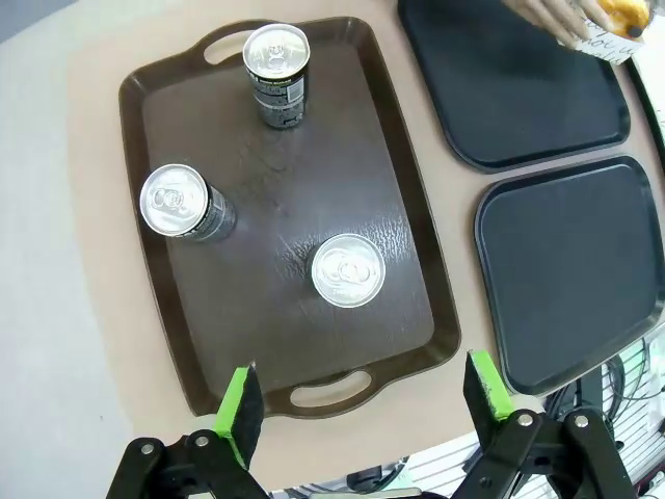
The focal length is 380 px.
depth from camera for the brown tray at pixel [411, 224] About 38.4cm.
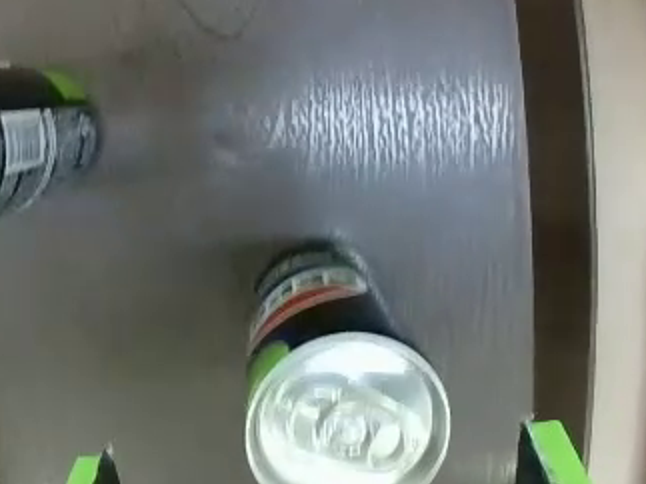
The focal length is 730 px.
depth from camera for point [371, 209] About 28.6cm.
